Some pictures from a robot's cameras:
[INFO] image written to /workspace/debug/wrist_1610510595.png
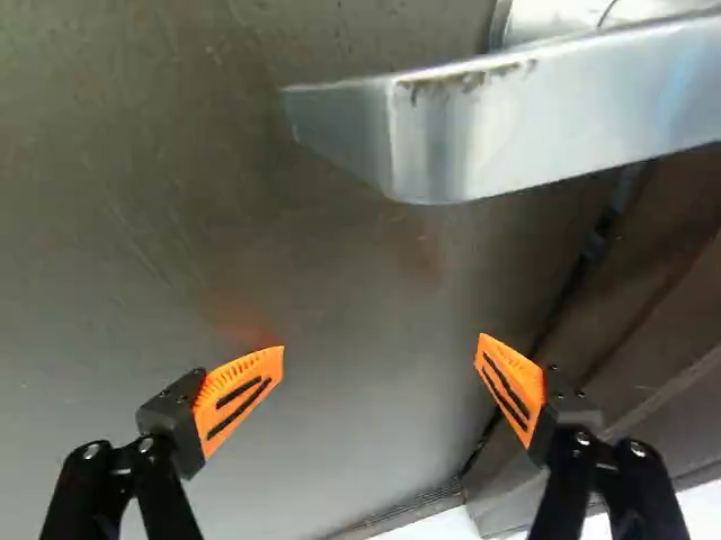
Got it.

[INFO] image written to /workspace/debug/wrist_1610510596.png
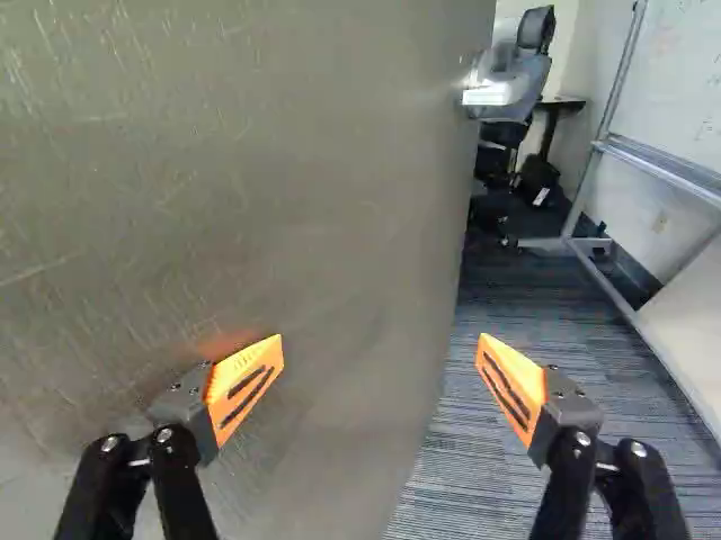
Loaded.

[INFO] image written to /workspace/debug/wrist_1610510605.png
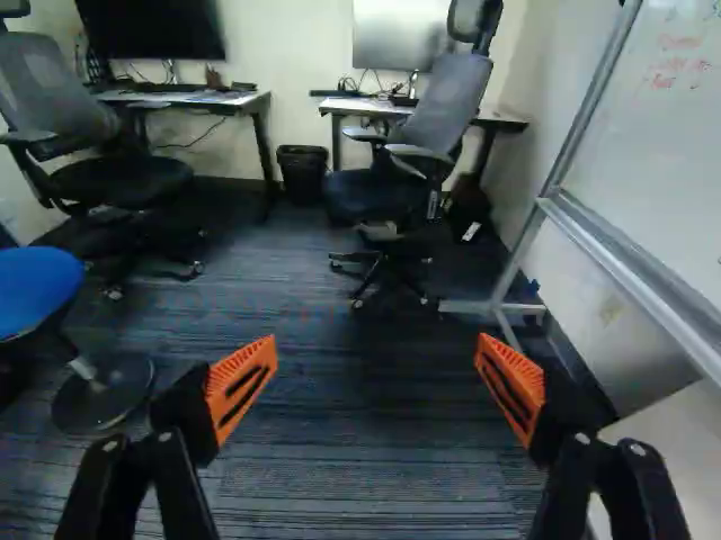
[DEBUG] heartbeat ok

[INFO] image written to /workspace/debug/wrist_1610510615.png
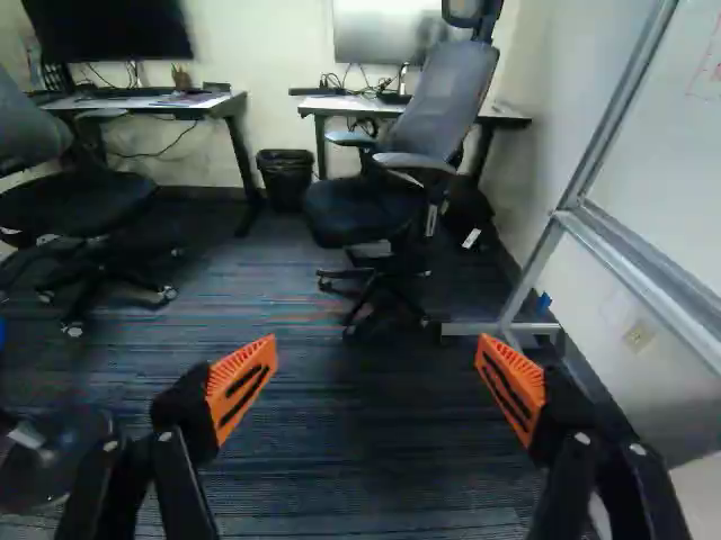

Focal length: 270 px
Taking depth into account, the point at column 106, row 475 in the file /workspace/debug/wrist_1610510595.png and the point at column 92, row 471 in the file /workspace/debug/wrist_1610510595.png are 0.4 cm apart.
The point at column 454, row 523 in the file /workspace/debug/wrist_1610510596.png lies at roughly 75.0 cm from the camera.
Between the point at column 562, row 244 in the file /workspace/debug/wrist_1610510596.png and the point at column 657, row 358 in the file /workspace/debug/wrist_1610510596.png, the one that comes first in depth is the point at column 657, row 358 in the file /workspace/debug/wrist_1610510596.png.
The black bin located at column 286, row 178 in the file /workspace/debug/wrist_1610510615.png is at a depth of 186.2 cm.
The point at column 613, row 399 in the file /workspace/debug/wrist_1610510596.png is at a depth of 98.3 cm.
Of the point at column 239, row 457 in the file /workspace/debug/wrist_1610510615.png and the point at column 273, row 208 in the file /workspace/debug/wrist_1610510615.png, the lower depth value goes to the point at column 239, row 457 in the file /workspace/debug/wrist_1610510615.png.
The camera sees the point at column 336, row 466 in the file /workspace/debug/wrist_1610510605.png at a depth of 86.9 cm.
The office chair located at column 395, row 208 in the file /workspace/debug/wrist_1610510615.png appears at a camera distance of 102.1 cm.
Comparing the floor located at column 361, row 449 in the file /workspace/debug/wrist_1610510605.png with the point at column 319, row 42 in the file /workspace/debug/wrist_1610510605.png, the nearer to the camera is the floor located at column 361, row 449 in the file /workspace/debug/wrist_1610510605.png.
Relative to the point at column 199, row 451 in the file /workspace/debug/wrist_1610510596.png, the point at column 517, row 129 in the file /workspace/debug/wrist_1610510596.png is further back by 132.4 cm.
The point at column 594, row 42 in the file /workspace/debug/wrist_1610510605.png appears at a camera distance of 112.2 cm.
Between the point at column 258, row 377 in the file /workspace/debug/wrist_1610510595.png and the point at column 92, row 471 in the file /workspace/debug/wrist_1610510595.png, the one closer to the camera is the point at column 92, row 471 in the file /workspace/debug/wrist_1610510595.png.
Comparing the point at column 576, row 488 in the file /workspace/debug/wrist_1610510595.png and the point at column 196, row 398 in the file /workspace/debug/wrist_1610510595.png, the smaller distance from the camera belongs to the point at column 576, row 488 in the file /workspace/debug/wrist_1610510595.png.
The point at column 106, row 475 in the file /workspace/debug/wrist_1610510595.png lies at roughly 9.1 cm from the camera.
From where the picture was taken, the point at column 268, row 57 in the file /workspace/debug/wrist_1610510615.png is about 159.1 cm away.
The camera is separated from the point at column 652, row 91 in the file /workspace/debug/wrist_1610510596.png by 101.3 cm.
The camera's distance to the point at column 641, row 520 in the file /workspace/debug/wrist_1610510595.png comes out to 7.8 cm.
